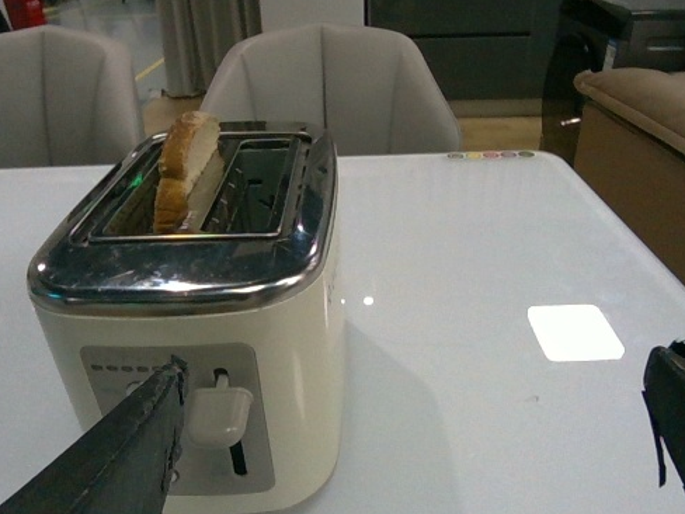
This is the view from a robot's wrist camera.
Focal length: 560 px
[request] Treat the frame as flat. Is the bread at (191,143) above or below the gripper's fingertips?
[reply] Above.
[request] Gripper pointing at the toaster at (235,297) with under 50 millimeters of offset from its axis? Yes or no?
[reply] No.
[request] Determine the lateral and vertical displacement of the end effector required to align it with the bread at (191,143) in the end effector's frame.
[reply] 3.9 inches to the left, then 1.8 inches down.
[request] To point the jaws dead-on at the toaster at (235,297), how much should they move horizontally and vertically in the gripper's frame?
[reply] 2.3 inches to the left, then 3.0 inches down.
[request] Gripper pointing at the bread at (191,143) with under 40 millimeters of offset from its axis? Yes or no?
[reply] No.
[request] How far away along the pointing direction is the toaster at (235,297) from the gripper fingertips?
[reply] About 5.0 inches.
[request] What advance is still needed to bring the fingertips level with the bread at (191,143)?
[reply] About 9.2 inches.
